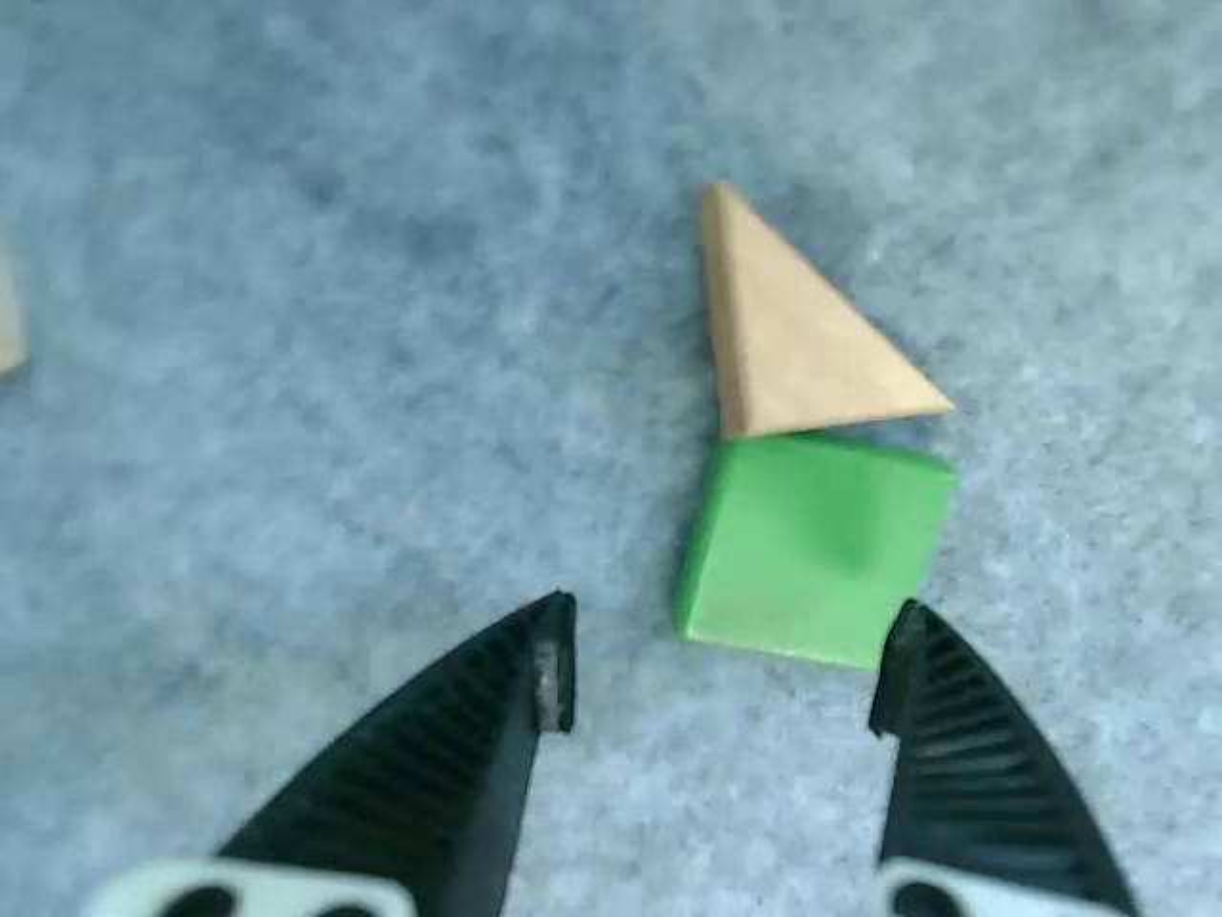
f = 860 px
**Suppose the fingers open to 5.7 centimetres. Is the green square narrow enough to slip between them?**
yes

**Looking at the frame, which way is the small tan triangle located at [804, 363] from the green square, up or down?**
up

